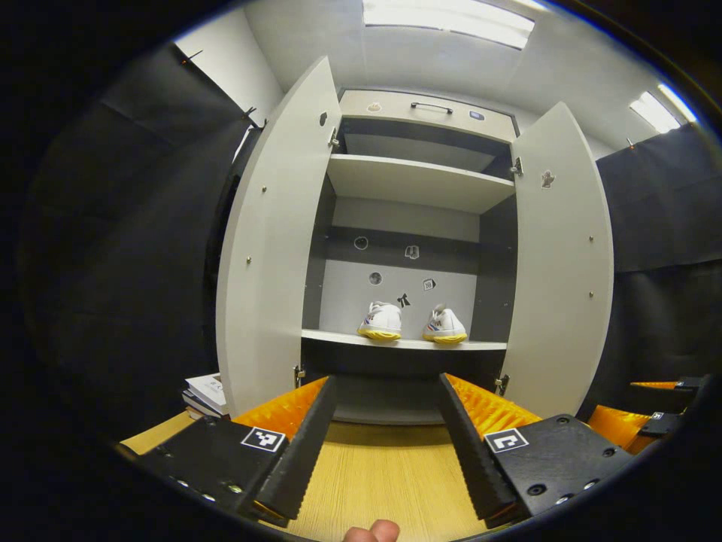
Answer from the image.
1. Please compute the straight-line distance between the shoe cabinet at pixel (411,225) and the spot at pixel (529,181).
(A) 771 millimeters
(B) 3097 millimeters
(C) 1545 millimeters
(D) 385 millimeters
D
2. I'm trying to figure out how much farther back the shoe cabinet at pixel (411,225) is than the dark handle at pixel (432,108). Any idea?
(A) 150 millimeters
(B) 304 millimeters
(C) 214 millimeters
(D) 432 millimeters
C
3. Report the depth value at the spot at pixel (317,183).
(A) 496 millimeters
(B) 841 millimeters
A
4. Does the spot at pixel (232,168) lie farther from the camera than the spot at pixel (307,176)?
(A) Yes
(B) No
A
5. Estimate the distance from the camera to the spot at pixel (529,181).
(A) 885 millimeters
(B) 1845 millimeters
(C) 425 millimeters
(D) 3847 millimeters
C
